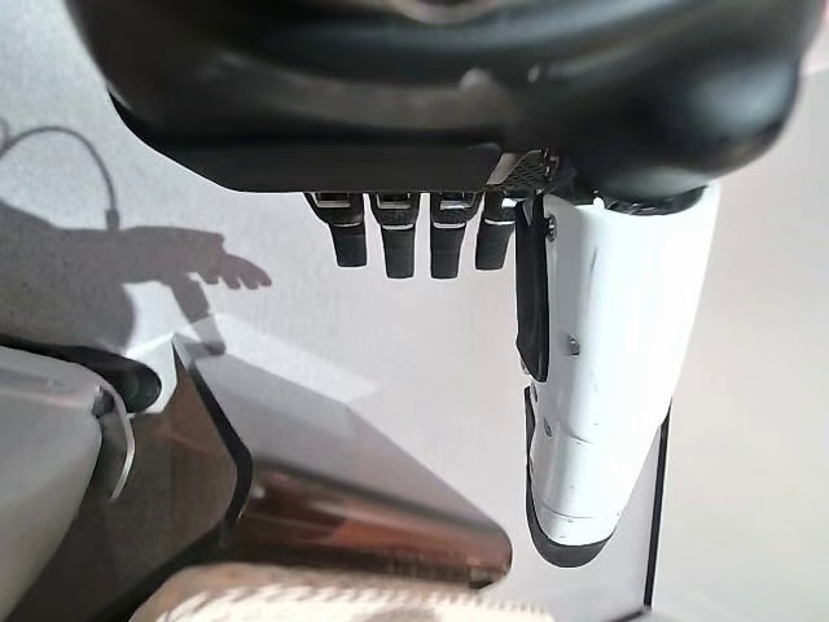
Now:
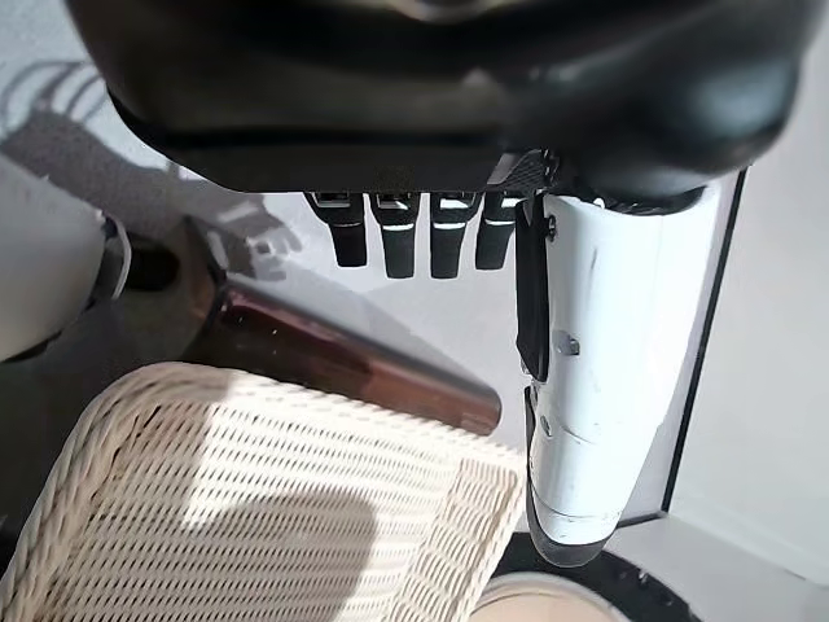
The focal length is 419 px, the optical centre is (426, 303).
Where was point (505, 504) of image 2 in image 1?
out of view
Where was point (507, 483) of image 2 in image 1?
out of view
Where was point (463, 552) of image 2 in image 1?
out of view
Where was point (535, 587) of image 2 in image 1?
out of view
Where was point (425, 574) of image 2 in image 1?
out of view
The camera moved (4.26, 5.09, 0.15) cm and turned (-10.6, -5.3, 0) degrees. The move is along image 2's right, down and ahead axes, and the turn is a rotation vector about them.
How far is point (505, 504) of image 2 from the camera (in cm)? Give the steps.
Match in image 1: out of view, so can't triangulate
Estimated depth ≈ 35.9 cm
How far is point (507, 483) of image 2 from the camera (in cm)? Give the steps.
Match in image 1: out of view, so can't triangulate
Estimated depth ≈ 36.1 cm
